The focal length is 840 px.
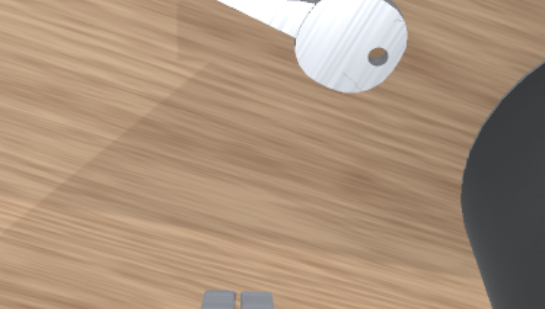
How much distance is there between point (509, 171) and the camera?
15.6 centimetres

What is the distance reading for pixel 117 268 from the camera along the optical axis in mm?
197

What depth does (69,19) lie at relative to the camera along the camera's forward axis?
16.3 cm

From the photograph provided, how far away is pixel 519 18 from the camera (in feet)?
0.54

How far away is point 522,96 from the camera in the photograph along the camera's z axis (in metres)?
0.16

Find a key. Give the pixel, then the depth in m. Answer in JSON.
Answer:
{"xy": [322, 25], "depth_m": 0.161}

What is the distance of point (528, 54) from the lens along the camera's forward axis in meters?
0.17

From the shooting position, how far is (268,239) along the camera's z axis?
0.633 feet

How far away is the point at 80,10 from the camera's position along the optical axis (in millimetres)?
162
